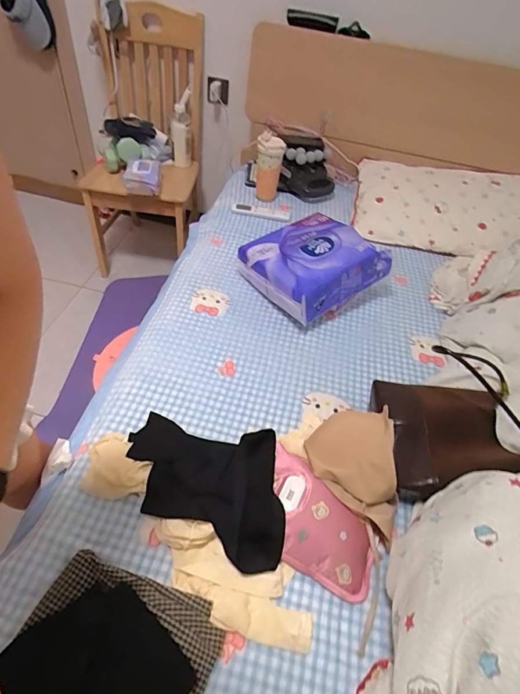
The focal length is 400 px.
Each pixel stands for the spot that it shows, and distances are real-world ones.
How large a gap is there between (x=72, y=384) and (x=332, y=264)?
98.2 centimetres

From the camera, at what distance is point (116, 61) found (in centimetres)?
142.2

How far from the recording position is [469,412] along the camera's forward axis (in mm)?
724

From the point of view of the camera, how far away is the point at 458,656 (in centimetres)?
42.7

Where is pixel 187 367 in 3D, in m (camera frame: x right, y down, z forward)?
(-0.158, 0.044, 0.870)

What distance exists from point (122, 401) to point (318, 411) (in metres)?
0.399

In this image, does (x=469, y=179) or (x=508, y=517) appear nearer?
(x=508, y=517)

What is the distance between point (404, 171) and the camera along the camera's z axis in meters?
1.354

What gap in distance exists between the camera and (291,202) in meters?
1.370

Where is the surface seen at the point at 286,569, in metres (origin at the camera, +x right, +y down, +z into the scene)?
(0.041, 0.347, 0.621)

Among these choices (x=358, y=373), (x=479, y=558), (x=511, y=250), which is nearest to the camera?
(x=479, y=558)

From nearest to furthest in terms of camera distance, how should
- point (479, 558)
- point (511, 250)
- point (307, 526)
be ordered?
point (479, 558) → point (307, 526) → point (511, 250)

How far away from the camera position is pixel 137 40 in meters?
1.382

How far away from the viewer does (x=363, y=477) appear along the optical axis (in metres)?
0.657

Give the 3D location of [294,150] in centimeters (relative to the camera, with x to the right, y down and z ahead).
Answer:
(11.0, -62.2, 126.4)

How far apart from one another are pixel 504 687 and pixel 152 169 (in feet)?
4.874

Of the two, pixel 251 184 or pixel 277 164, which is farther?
pixel 251 184

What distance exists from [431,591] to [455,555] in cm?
5.1

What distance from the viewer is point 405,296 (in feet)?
3.630

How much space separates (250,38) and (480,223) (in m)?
0.937

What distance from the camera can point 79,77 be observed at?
1495 mm

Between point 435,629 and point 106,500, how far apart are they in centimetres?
50.0

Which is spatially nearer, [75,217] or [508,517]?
[508,517]
